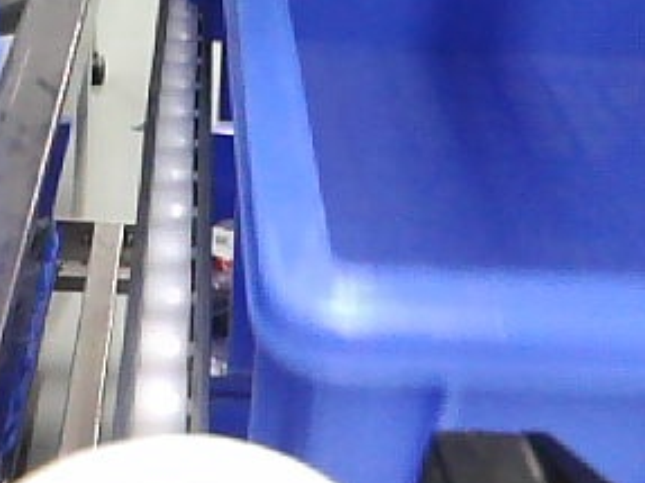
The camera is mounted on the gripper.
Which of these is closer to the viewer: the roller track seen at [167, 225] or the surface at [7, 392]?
The surface at [7, 392].
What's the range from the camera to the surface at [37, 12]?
676 mm.
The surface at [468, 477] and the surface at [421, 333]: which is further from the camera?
The surface at [421, 333].
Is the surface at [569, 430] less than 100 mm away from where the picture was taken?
No.
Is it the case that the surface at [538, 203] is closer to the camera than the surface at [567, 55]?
Yes.
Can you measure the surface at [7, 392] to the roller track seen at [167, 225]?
167 mm.
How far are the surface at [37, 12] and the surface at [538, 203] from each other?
323 mm.
